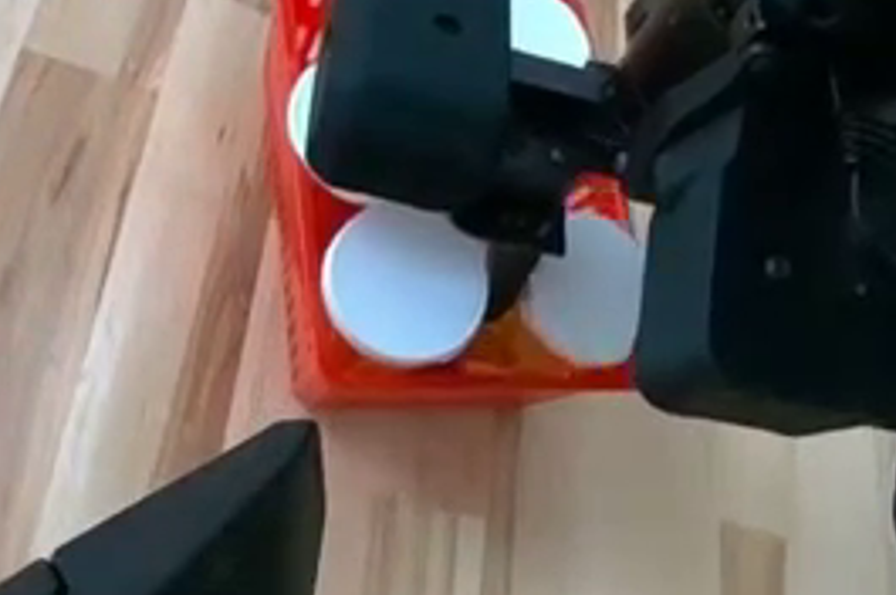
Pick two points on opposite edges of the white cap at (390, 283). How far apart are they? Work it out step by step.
True span ≈ 4.6 cm
Edge pixels: (322, 268), (486, 306)
Apparent span = √((486 - 322)² + (306 - 268)²) = 168 px
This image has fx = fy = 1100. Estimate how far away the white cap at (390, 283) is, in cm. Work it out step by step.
Distance = focal length × true span / apparent span = 1100 × 4.6 / 168 = 30.1 cm
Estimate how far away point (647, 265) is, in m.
0.22
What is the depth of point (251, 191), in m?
0.36
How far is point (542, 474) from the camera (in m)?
0.38
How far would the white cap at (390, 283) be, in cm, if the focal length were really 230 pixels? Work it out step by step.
Distance = focal length × true span / apparent span = 230 × 4.6 / 168 = 6.3 cm
